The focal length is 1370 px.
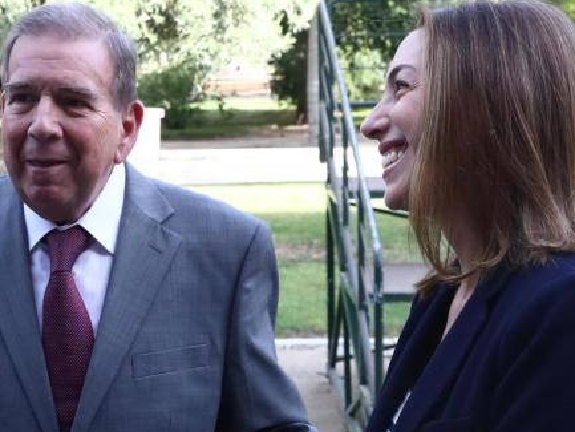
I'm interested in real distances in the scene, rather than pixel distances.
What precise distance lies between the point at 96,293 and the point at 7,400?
0.32 meters

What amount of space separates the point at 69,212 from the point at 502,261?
1166mm

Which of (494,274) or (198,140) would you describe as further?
(198,140)

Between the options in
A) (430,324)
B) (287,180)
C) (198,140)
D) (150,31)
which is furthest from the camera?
(198,140)

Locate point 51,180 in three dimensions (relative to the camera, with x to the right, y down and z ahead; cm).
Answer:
(-52, -8, 297)

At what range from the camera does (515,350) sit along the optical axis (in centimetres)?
202

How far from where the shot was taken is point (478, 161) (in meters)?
2.20

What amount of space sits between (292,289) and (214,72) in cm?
330

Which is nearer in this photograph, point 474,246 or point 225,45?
point 474,246

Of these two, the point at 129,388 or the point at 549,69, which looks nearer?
the point at 549,69

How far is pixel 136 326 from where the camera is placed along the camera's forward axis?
293cm

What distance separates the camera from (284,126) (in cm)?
3555

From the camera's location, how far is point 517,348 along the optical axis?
202 centimetres

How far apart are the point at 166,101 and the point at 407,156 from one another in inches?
1284

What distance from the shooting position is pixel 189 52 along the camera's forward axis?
1457 centimetres

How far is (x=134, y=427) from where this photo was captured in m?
2.87

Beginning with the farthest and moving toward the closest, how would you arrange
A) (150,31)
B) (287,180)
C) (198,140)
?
1. (198,140)
2. (287,180)
3. (150,31)

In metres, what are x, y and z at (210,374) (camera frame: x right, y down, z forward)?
(-0.17, 0.34, 3.00)

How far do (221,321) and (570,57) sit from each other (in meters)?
1.13

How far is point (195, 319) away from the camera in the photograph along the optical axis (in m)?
3.01

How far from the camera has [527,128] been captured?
2179 mm

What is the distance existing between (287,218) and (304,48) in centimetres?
1800

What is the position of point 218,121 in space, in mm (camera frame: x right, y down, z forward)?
(-1885, -2580, 37510)
